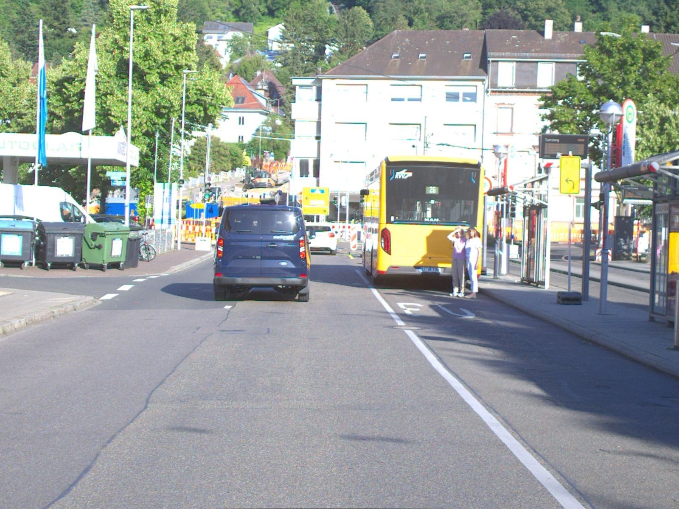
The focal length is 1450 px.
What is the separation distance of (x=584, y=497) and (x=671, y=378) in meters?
8.36

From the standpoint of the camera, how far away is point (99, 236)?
44.4 meters

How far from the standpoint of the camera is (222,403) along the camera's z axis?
13.2 m

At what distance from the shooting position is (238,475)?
926 cm

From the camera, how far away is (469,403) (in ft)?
44.3

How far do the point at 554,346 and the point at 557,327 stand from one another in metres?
3.74

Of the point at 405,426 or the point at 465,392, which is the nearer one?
the point at 405,426

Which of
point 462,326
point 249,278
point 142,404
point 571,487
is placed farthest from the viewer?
point 249,278

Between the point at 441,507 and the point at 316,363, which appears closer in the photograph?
the point at 441,507

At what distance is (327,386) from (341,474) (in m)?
5.42

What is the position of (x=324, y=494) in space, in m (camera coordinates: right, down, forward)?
(-0.09, 1.40, 8.54)

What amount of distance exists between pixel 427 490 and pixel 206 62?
235ft

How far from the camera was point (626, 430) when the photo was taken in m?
12.0

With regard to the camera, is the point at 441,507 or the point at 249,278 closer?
the point at 441,507

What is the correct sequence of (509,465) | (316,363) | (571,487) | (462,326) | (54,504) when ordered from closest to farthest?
(54,504) < (571,487) < (509,465) < (316,363) < (462,326)

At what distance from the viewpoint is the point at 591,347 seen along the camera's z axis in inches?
820

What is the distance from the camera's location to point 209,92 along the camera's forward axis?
7768 centimetres

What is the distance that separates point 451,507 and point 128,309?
1965 centimetres

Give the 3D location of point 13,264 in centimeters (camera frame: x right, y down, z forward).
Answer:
(-980, 31, 4357)

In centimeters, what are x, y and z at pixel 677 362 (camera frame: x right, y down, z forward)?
(405, 129, 1749)

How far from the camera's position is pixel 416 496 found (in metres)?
8.70

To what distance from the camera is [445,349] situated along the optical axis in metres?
19.5

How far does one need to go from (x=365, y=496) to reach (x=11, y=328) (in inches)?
517
